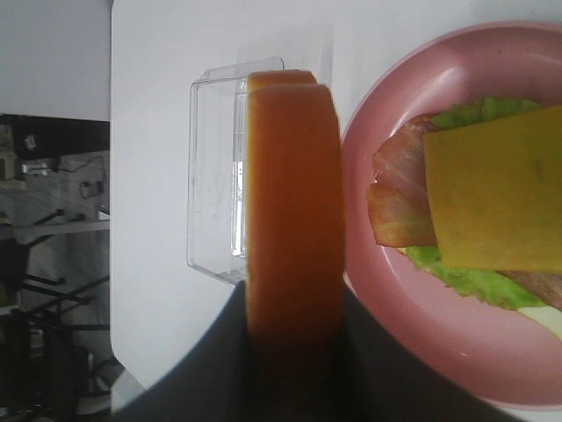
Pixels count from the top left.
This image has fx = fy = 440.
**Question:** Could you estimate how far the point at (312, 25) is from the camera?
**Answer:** 385 mm

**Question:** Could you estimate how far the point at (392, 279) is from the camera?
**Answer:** 312 mm

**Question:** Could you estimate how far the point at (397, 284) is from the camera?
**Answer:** 310 mm

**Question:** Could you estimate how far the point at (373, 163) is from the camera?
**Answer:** 292 mm

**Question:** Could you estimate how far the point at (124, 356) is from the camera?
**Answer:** 722 mm

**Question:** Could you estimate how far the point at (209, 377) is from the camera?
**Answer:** 72 mm

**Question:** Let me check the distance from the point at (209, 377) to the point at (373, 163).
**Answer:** 238 mm

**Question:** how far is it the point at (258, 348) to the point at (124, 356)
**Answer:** 725 mm

